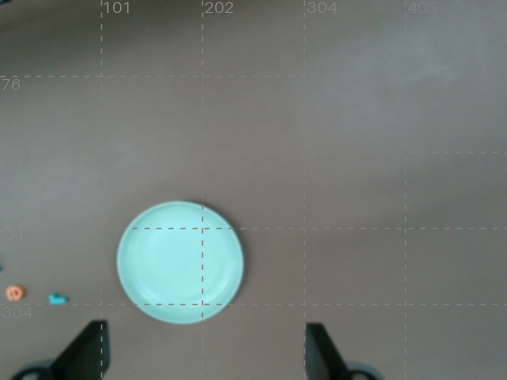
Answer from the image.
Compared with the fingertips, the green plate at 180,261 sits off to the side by 0.07 metres left.
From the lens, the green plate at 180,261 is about 0.55 metres away.
